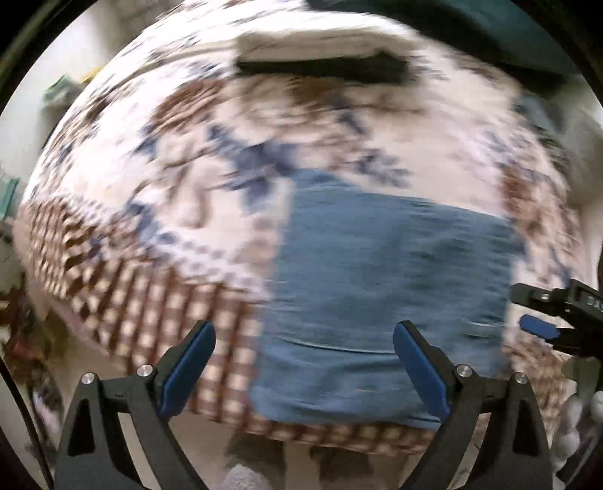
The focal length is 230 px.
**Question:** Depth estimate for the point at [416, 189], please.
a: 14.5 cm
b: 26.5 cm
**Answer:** b: 26.5 cm

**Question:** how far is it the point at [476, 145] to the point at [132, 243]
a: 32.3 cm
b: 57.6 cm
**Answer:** b: 57.6 cm

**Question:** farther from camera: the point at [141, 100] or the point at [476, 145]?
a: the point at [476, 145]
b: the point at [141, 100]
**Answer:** b: the point at [141, 100]

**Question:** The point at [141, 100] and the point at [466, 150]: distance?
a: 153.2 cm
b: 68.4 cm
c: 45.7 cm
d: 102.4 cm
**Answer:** b: 68.4 cm

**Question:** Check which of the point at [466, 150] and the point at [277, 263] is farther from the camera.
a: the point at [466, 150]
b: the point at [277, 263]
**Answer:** a: the point at [466, 150]

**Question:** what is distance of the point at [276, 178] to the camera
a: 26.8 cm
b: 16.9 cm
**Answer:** a: 26.8 cm

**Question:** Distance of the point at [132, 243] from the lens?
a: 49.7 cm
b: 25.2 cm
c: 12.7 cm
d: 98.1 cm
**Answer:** b: 25.2 cm

